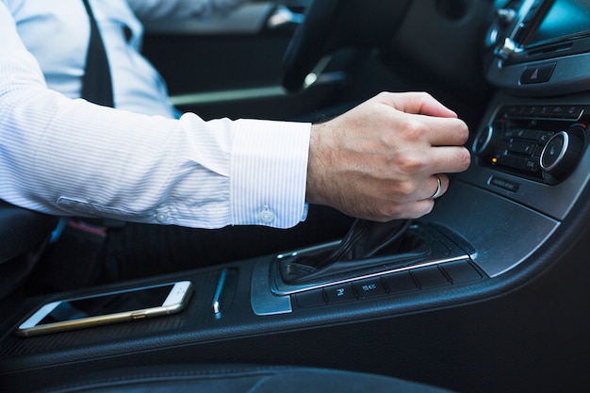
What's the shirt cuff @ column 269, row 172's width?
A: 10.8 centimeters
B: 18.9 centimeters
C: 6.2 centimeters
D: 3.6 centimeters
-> C
